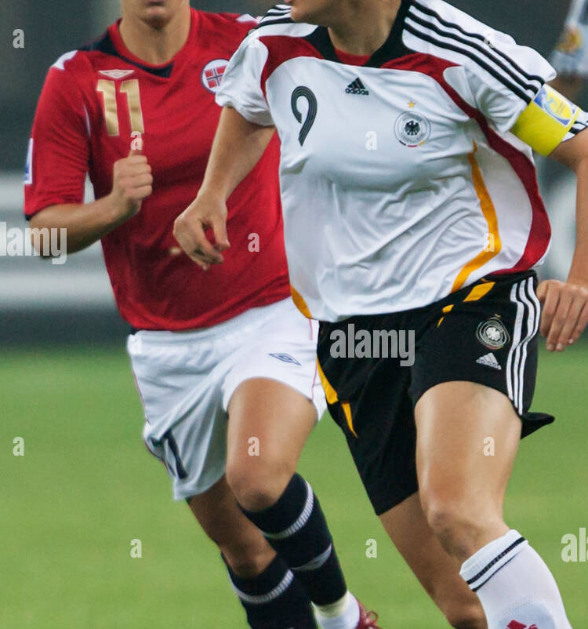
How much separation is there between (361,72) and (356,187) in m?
0.26

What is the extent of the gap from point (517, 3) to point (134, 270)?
29.1m

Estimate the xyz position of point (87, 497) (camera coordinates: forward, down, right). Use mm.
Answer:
(20558, 923, -1042)

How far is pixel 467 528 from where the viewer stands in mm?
8395

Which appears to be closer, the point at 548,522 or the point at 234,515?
the point at 234,515

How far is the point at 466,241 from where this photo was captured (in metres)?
9.09

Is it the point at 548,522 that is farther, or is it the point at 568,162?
the point at 548,522

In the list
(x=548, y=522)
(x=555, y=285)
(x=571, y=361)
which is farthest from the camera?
(x=571, y=361)

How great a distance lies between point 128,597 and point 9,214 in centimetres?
1677

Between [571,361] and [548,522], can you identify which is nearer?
[548,522]

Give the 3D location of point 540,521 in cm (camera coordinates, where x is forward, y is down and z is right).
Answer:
(1811, 92, 110)

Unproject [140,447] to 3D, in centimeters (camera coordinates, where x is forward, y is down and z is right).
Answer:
(2462, 80, -93)

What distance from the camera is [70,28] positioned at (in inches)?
1573

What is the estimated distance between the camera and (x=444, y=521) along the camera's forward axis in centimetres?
841

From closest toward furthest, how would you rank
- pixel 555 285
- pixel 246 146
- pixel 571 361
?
pixel 555 285
pixel 246 146
pixel 571 361

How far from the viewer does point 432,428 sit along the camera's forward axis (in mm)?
8649

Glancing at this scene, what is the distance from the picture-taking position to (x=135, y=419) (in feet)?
89.8

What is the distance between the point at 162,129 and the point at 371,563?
6196 millimetres

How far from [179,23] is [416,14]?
2231 mm

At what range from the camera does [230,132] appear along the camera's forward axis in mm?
9763

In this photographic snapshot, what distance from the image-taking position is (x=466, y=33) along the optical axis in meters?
8.90

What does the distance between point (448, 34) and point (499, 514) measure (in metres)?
1.12

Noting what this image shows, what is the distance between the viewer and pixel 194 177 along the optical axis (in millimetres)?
11062
